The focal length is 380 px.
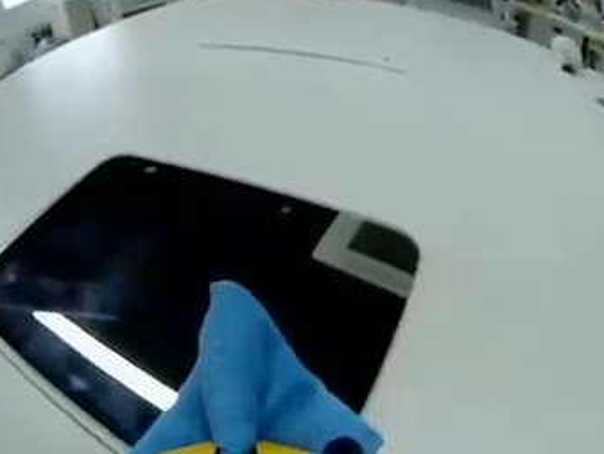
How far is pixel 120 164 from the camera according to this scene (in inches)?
10.05

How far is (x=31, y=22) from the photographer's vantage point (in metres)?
3.40

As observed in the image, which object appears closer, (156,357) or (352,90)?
(156,357)

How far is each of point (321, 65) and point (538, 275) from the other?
13.18 inches

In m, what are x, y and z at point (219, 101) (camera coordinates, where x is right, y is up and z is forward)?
(-0.073, 0.121, 0.341)

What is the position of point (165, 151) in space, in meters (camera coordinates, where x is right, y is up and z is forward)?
(-0.101, 0.060, 0.274)

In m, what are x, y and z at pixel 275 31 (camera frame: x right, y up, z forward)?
(-0.028, 0.323, 0.568)

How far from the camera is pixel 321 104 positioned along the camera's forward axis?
33.5 cm

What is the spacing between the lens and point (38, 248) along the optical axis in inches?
7.45

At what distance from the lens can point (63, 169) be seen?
10.37 inches

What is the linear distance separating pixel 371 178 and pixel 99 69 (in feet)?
1.50

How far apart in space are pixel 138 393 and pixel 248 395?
0.184ft

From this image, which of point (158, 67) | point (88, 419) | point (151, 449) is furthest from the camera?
point (158, 67)

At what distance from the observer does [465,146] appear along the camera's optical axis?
0.965 ft

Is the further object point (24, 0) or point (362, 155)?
point (24, 0)

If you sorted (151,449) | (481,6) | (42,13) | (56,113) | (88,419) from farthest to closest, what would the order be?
(42,13) → (481,6) → (56,113) → (88,419) → (151,449)

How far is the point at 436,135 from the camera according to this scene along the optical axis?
30.4 centimetres

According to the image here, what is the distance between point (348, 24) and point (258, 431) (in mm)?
686

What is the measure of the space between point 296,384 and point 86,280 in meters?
0.13

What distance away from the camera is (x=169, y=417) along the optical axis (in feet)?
0.36

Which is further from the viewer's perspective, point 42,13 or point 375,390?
point 42,13

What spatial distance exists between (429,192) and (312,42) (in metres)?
0.37

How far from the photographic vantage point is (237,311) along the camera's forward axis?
0.13 m
